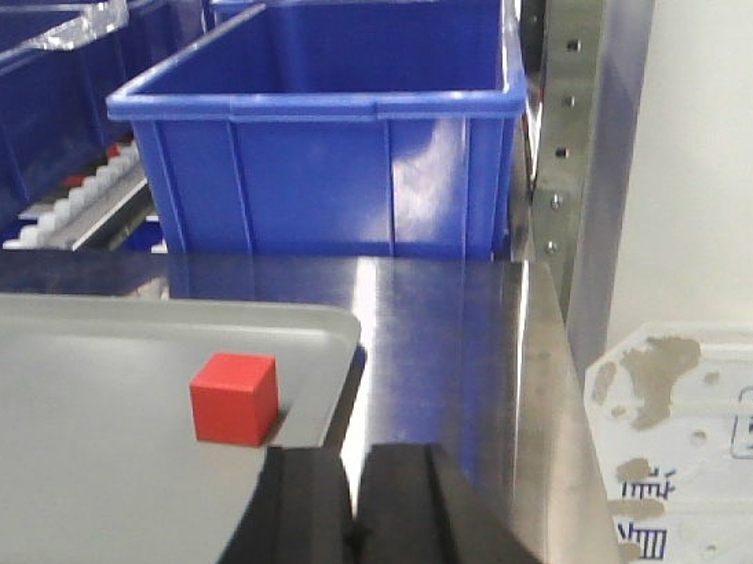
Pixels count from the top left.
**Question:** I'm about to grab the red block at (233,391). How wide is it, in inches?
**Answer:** Approx. 1.8in.

